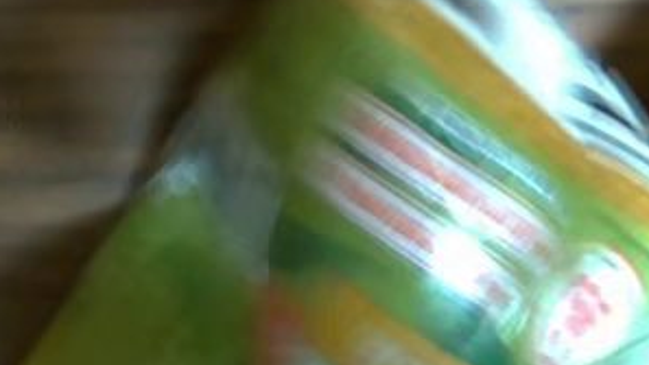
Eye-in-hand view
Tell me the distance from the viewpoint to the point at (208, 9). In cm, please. 11.8 cm
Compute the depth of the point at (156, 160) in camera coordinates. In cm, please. 12.7 cm
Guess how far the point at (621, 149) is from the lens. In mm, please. 85 mm
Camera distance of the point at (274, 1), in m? 0.119 m
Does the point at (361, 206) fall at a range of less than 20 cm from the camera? yes
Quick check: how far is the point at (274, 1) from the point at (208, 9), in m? 0.011 m
